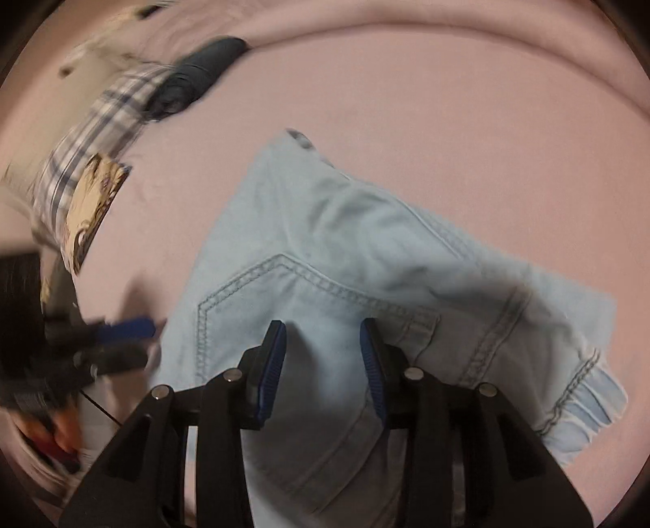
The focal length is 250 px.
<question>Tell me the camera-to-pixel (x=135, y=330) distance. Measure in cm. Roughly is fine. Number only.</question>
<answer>16</answer>
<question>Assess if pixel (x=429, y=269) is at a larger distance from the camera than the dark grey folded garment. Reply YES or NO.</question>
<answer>NO</answer>
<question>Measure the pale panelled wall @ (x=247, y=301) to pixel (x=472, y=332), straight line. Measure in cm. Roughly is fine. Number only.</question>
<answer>Not in this picture</answer>
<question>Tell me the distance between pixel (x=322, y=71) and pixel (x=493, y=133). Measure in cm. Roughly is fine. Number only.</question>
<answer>24</answer>
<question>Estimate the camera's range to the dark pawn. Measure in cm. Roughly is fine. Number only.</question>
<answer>Can't see any dark pawn</answer>
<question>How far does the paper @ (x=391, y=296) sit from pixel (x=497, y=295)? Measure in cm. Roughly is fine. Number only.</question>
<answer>Not found</answer>
